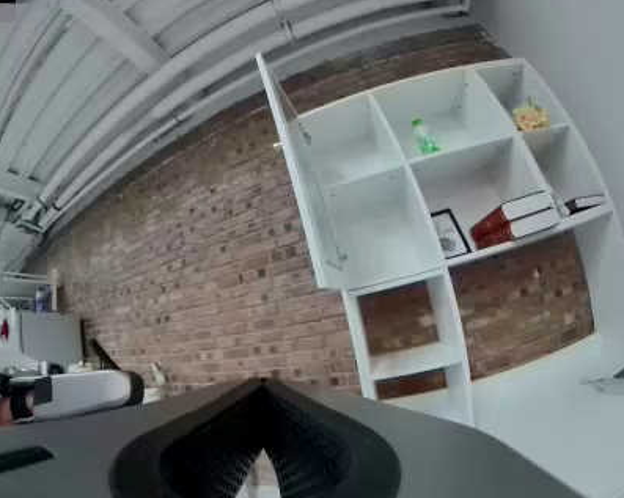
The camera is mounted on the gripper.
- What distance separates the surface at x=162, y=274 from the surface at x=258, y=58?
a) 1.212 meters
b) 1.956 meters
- a)
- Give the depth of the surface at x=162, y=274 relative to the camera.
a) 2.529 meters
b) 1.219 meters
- b)
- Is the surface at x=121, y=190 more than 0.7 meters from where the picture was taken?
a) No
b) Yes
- b)
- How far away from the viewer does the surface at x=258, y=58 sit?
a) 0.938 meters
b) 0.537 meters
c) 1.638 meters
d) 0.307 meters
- b)
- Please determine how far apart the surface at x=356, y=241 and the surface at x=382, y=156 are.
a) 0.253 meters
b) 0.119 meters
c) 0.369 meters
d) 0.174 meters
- c)
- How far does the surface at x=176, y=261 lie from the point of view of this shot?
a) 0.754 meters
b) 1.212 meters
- b)
